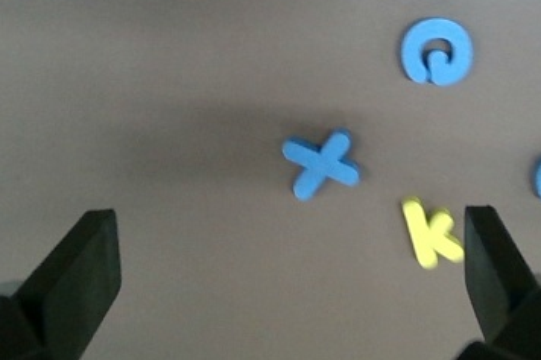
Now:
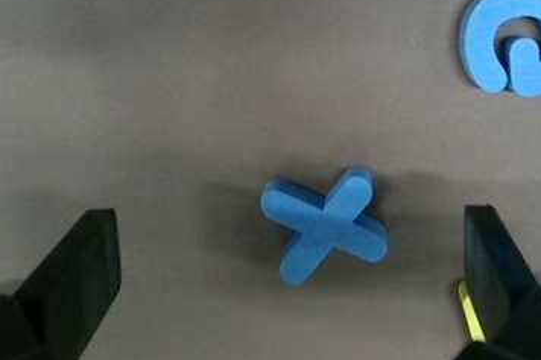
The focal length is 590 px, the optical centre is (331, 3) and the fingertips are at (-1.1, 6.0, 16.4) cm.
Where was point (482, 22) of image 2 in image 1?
[413, 41]
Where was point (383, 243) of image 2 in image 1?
[355, 173]
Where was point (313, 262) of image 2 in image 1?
[314, 185]
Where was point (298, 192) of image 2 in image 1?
[303, 143]
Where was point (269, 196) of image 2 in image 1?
[286, 145]
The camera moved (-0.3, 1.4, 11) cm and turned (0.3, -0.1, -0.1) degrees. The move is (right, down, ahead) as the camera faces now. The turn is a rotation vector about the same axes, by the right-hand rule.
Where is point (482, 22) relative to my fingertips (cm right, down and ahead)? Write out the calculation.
In image 1: (413, 41)
Lens distortion: small
Without the rotation = (413, 41) rotated by (-0.3, 0.1, 0.1) degrees = (414, 44)
Disparity in x = 414 − 482 = -68 px
Pixels from centre = 414 − 331 = 83 px
Depth = (focal length × move right − pixels from centre × move ahead) ÷ disparity = (590 × (-0.3) − 83 × 11) ÷ (-68) = (-177 − 913) ÷ (-68) = -1090 ÷ (-68) = 16.0 cm
Right of the camera = (x − centre x) × depth ÷ focal length = (482 − 331) × 16.0 ÷ 590 = 4.1 cm
Down from the camera = (y − centre y) × depth ÷ focal length = (22 − 3) × 16.0 ÷ 590 = 0.5 cm
From the fingertips = (right, down, depth) − fingertips = (4.1, 0.5, 16.0) − (-1.1, 6.0, 16.4) = (5.2, -5.5, -0.4) cm
Would closing now pinch that exact spot? no
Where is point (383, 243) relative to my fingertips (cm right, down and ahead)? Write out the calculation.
In image 1: (355, 173)
Lens distortion: small
Without the rotation = (355, 173) rotated by (-0.3, 0.1, 0.1) degrees = (356, 176)
Disparity in y = 176 − 243 = -67 px
Pixels from centre = 176 − 3 = 173 px
Depth = (focal length × move down − pixels from centre × move ahead) ÷ disparity = (590 × 1.4 − 173 × 11) ÷ (-67) = (826 − 1903) ÷ (-67) = -1077 ÷ (-67) = 16.1 cm
Right of the camera = (x − centre x) × depth ÷ focal length = (383 − 331) × 16.1 ÷ 590 = 1.4 cm
Down from the camera = (y − centre y) × depth ÷ focal length = (243 − 3) × 16.1 ÷ 590 = 6.5 cm
From the fingertips = (right, down, depth) − fingertips = (1.4, 6.5, 16.1) − (-1.1, 6.0, 16.4) = (2.5, 0.5, -0.3) cm
Would closing now pinch that exact spot? maybe
